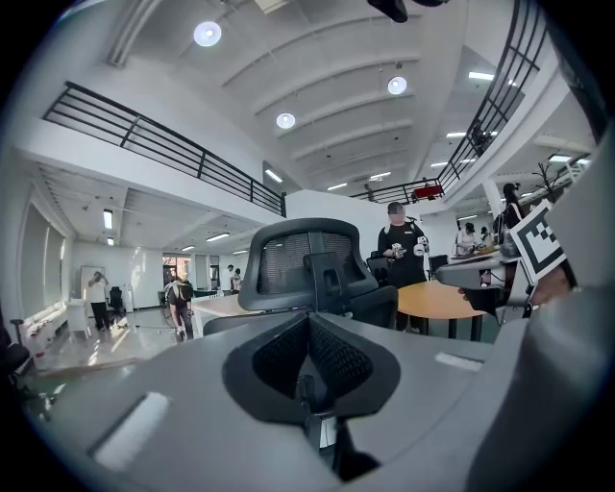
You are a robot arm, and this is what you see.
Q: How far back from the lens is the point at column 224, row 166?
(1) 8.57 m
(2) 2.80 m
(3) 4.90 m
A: 2
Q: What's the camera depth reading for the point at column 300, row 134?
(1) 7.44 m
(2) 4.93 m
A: 2
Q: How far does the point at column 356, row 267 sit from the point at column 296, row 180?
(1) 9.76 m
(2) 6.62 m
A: 2
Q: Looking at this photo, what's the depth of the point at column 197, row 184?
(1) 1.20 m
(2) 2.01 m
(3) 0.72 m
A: 2
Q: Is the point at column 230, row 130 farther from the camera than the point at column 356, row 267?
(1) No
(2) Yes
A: 2
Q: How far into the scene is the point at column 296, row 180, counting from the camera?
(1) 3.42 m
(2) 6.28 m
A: 2
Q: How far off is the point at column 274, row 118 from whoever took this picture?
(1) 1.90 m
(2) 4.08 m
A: 2
